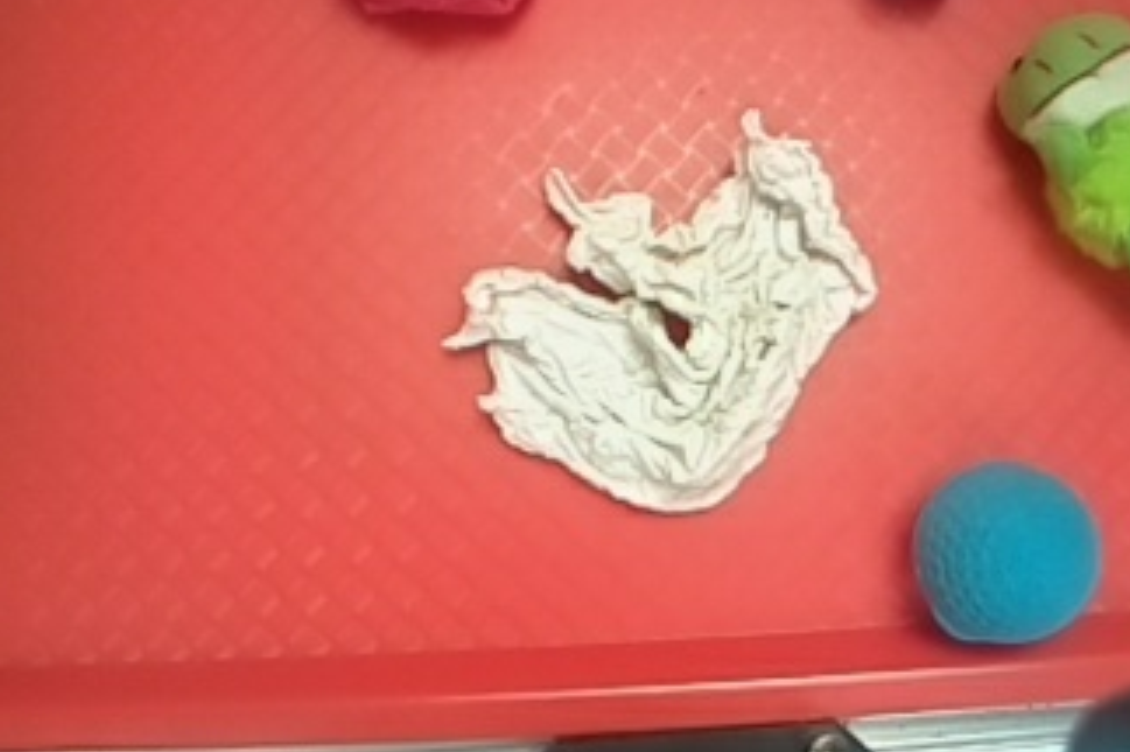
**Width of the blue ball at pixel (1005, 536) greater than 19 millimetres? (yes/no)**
yes

